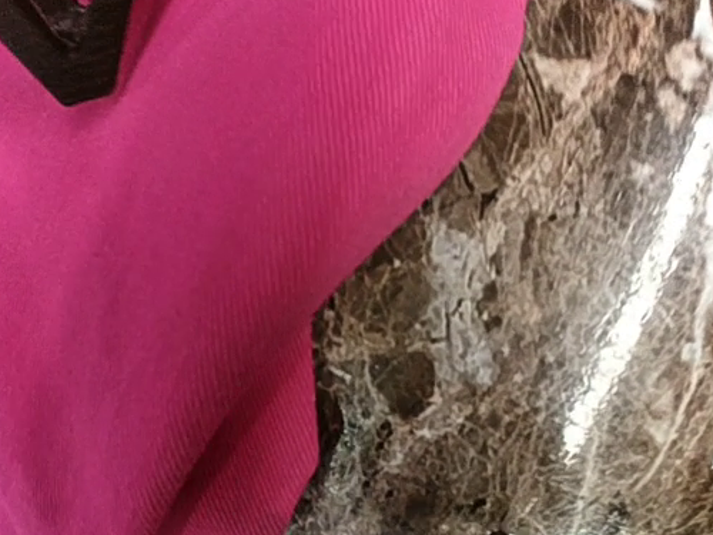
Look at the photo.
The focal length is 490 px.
What distance is the spot at pixel (29, 260) from the camera at (millimetres)? Digits only.
120
Please estimate how far the spot at pixel (417, 353) lies from the spot at pixel (29, 260). Use millimetres. Digits only.
112
Determine the distance from the spot at pixel (529, 394) to the spot at pixel (255, 351). Use millimetres. Digits only.
64
In this picture, how far from the camera is the spot at pixel (478, 452) (millimetres)? Digits only.
111
Is the separation between the spot at pixel (529, 394) and the camera under 80 mm? (yes/no)
No
